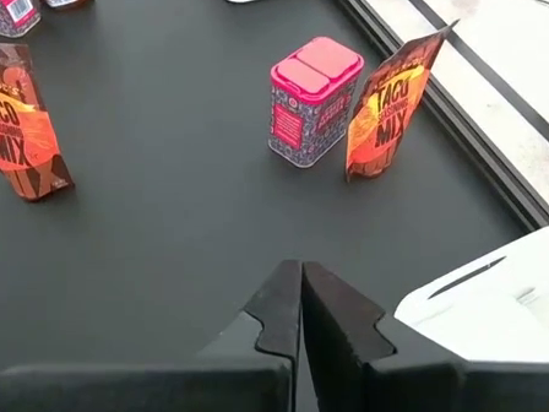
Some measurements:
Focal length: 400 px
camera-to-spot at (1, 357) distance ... 10.0 inches
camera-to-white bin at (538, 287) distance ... 10.4 inches
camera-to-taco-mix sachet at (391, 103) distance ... 11.7 inches
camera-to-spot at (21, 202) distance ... 12.6 inches
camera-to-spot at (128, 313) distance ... 10.8 inches
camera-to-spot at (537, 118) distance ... 62.4 inches
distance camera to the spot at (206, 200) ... 12.9 inches
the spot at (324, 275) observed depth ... 3.7 inches
